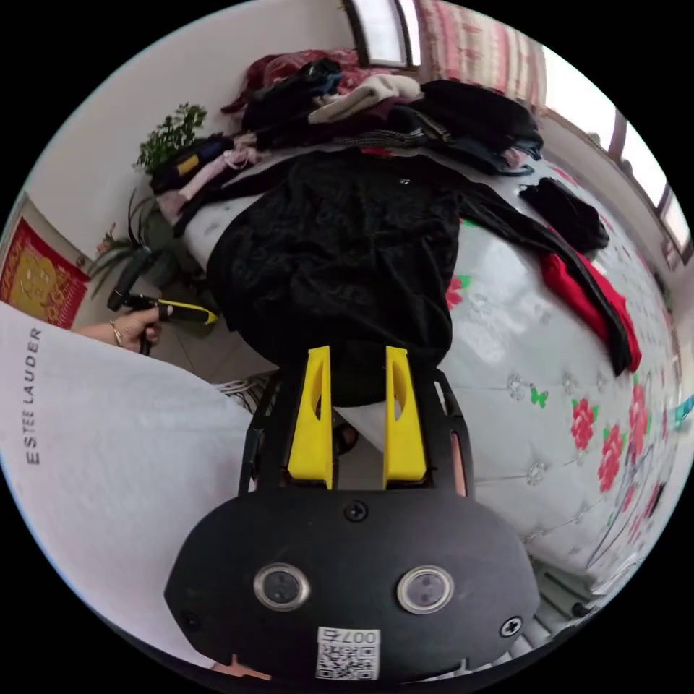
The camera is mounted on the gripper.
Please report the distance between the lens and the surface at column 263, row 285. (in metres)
0.287 m

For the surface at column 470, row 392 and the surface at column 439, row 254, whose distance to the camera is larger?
the surface at column 439, row 254

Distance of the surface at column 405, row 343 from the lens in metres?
0.228 m

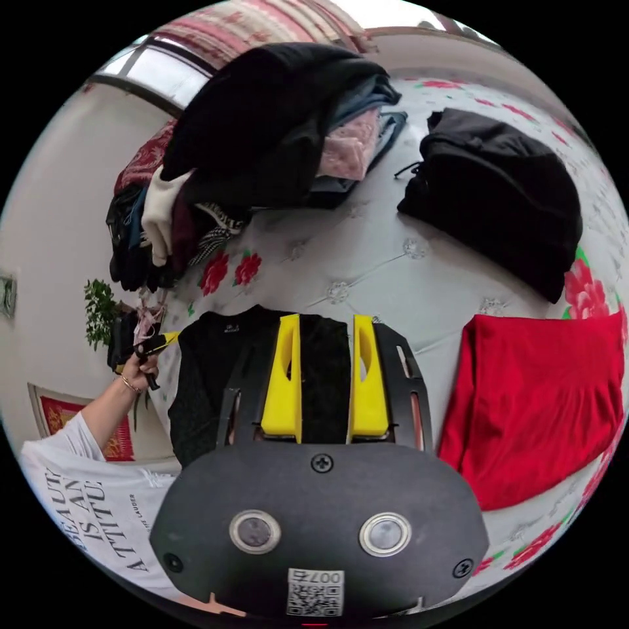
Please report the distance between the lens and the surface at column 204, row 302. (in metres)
0.440 m

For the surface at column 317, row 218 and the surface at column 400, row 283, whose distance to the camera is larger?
the surface at column 317, row 218

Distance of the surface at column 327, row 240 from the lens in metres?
0.278 m

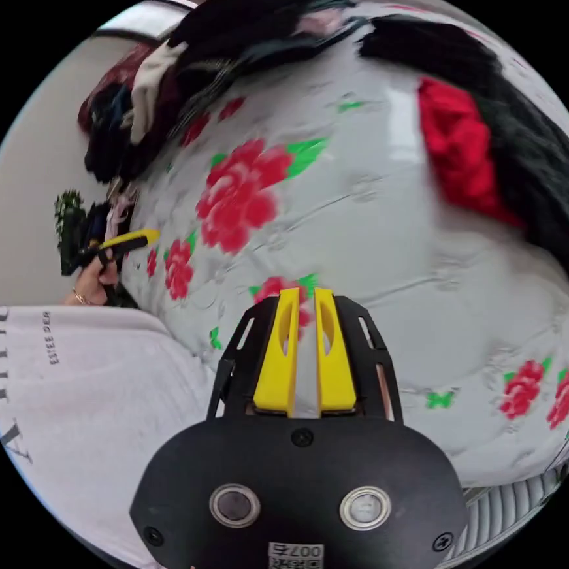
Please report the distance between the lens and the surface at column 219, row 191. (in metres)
0.287 m

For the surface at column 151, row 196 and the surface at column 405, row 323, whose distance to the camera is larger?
the surface at column 151, row 196

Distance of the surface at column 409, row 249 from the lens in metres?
0.150 m

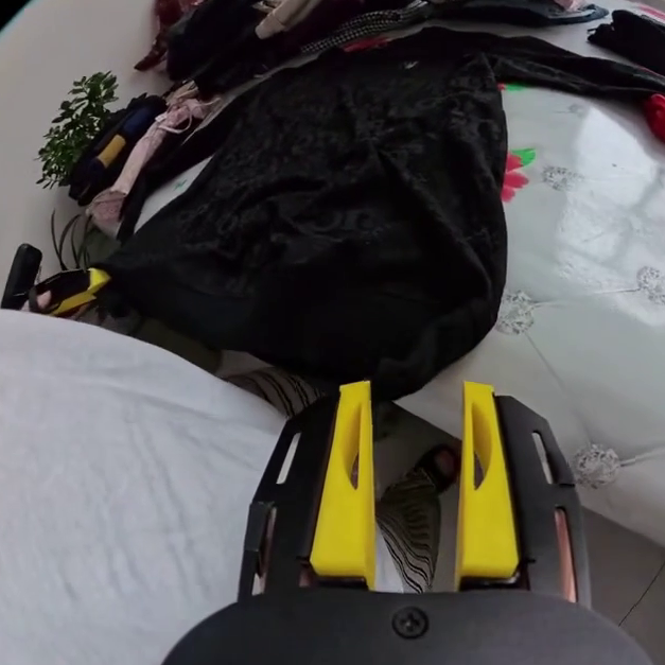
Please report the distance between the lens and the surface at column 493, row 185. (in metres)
0.207 m

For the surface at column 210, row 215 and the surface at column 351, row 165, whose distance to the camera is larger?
the surface at column 210, row 215

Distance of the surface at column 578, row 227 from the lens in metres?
0.173 m

